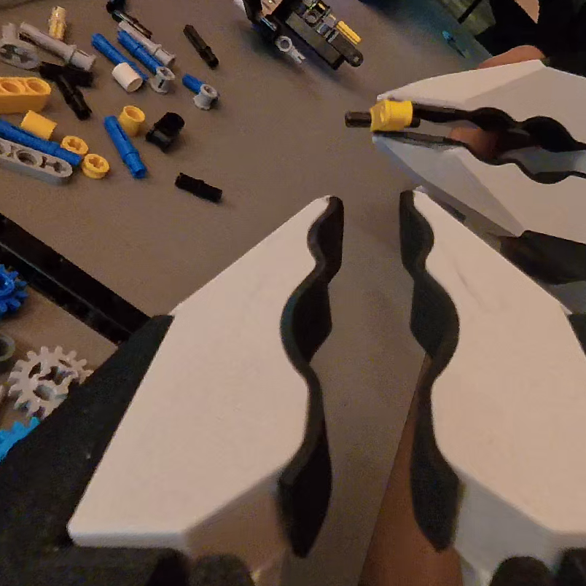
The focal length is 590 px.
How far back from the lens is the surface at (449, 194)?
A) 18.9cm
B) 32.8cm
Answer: A) 18.9cm
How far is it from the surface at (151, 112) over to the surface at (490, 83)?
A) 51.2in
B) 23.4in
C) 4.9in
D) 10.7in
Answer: C) 4.9in
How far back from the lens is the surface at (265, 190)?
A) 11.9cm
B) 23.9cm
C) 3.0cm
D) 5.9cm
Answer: B) 23.9cm
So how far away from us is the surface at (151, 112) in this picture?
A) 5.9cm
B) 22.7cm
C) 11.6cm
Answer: B) 22.7cm
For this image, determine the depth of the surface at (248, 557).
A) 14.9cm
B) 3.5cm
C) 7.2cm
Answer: C) 7.2cm
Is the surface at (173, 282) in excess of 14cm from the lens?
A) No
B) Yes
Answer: B) Yes
